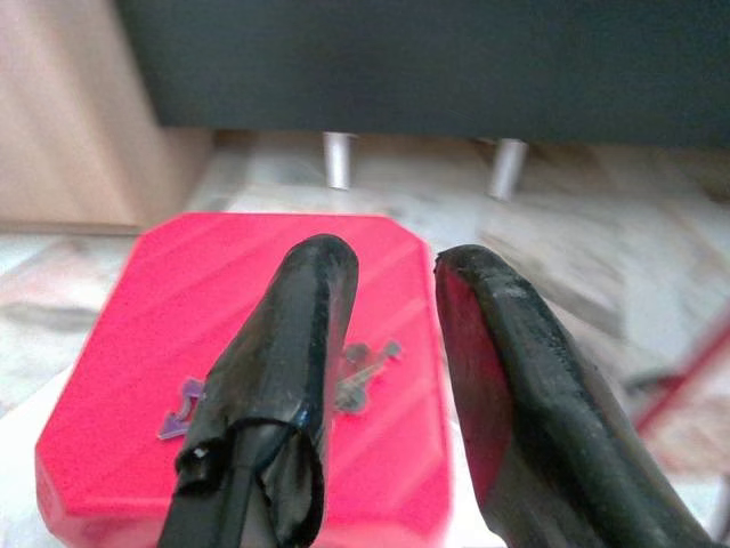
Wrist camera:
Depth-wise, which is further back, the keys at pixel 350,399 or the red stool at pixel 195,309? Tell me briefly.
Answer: Farther: the red stool
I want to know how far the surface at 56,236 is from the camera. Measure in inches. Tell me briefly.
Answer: Roughly 41.1 inches.
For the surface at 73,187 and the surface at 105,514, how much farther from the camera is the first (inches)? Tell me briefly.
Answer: Approximately 24.5 inches.
